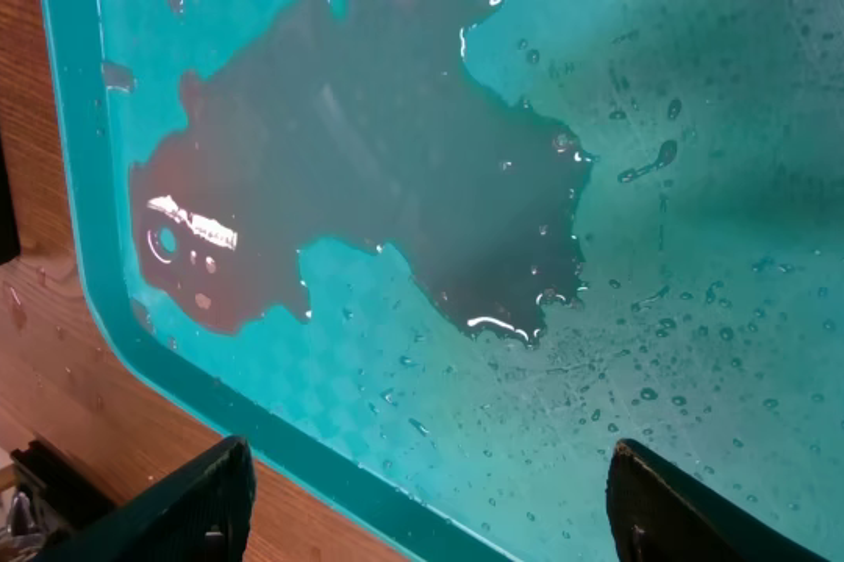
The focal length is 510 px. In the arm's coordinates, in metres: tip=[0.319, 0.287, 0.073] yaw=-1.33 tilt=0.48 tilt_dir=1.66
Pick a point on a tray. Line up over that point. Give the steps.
Tray: pixel (552, 213)
Where the gripper would land: (542, 312)
Error right in the image ≈ 0.001 m
Error up in the image ≈ 0.032 m
Image right, in the arm's axes = (cos(yaw), sin(yaw)) = (cos(-1.33), sin(-1.33)) = (0.238, -0.971)
Image up, in the arm's axes = (-sin(yaw), cos(yaw)) = (0.971, 0.238)
Move = error right * image right + error up * image up = 0.001 * (0.238, -0.971) + 0.032 * (0.971, 0.238) = (0.031, 0.007) m
Goal = tip + move = (0.319, 0.287) + (0.031, 0.007) = (0.350, 0.294) m
Distance to move = sqrt(0.031^2 + 0.007^2) = 0.032 m
Lined up to begin with (within 0.02 m)? 0.032 >= 0.02, so no
